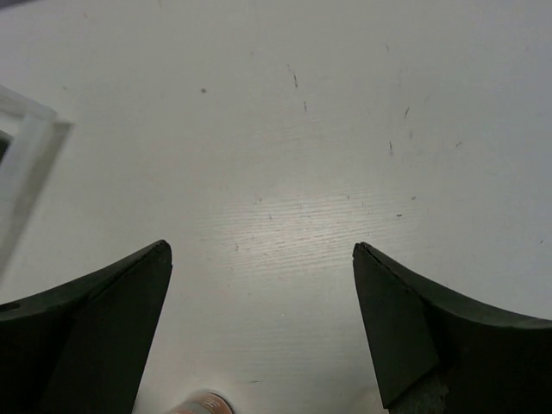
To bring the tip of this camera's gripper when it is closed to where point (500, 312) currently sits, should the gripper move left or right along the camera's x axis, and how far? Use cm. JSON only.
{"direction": "right", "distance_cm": 5.7}

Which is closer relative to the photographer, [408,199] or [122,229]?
[408,199]

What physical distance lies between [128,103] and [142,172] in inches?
3.89

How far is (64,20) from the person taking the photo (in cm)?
48.3

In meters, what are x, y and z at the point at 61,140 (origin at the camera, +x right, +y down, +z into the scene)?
(-0.278, -0.093, 0.434)

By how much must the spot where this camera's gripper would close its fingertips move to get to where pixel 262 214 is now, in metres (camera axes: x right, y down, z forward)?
(-0.008, -0.014, 0.203)

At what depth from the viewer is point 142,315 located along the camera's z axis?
0.389 feet

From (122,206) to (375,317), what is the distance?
349 mm

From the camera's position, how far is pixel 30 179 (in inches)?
16.68

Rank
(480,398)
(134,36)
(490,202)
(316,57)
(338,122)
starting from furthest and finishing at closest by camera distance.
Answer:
(134,36), (316,57), (338,122), (490,202), (480,398)

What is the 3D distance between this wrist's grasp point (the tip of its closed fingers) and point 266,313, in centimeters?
19.7

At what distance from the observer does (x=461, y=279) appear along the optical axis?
29.9 centimetres

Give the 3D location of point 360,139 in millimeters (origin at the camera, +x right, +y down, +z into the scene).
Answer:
(87, -75, 348)

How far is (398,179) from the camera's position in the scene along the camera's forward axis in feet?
1.085

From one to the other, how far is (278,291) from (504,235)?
21.2 centimetres

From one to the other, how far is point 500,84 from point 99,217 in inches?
17.88

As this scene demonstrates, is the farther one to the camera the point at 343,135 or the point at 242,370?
the point at 343,135

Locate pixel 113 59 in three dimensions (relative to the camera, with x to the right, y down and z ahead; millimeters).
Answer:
(-217, -203, 446)

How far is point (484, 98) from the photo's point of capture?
33.1 centimetres

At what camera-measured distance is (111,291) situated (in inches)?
3.77

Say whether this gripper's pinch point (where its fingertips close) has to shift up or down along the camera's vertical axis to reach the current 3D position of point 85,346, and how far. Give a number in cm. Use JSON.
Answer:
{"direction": "down", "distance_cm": 1.7}

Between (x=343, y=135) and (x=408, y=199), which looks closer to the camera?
(x=408, y=199)

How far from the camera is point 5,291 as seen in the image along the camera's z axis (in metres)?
0.399

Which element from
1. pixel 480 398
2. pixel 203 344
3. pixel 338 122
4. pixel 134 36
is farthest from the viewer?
pixel 134 36

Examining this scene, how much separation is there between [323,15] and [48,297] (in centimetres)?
41.3

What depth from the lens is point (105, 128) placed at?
422mm

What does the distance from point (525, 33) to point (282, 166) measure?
27.8cm
